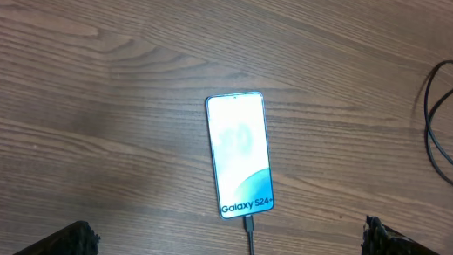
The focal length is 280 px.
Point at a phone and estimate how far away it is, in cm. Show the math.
Position in the image: (235, 109)
Endpoints: (233, 94), (246, 214)
Apparent size = √((246 - 233)² + (214 - 94)²) = 121 px
Real size ≈ 15.5 cm
Distance from the camera = focal length · real size / apparent size = 280 · 15.5 / 121 = 35.9 cm
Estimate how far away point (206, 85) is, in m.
0.359
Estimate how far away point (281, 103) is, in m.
0.388
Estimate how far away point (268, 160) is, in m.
0.375
